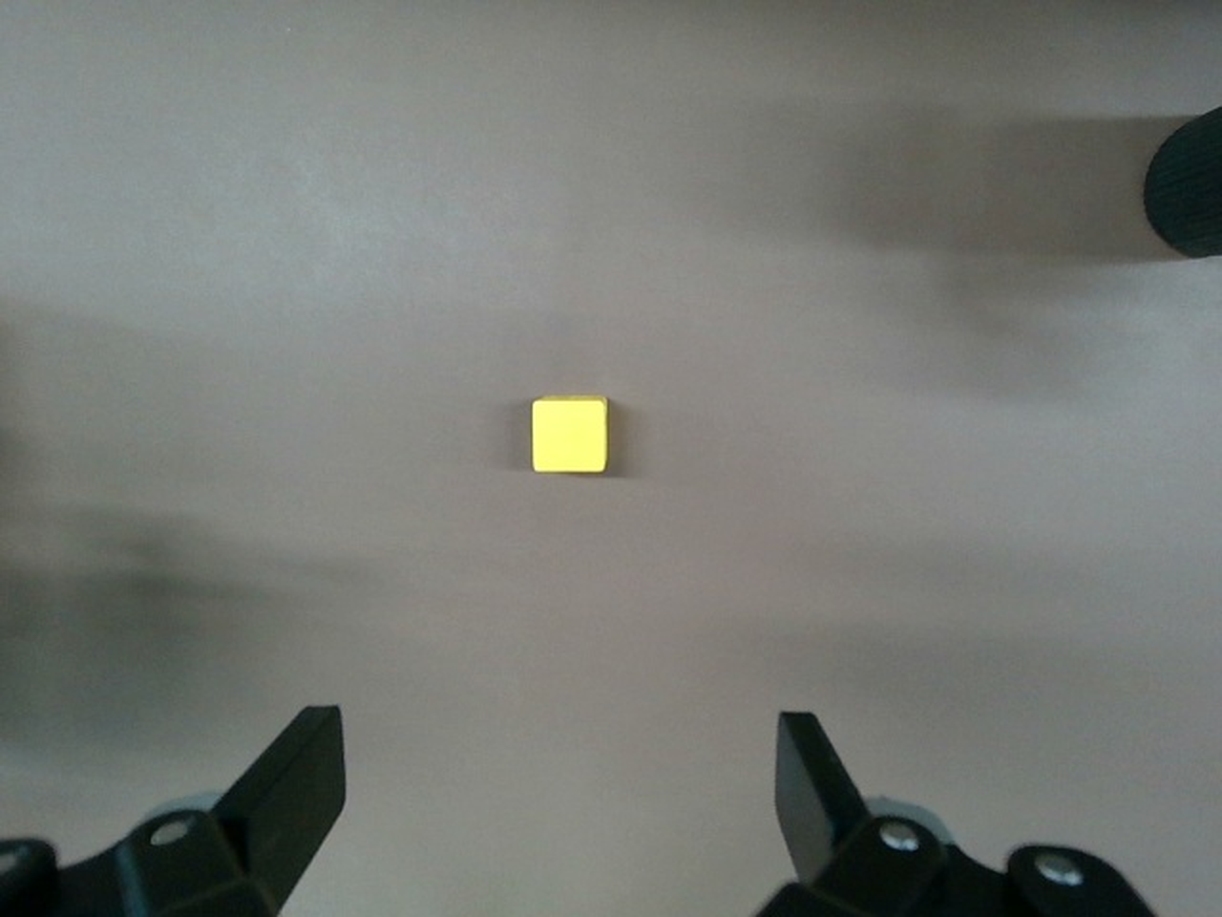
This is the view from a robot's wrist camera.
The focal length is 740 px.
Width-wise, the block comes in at 0.050 m.
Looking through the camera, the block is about 0.504 m away.
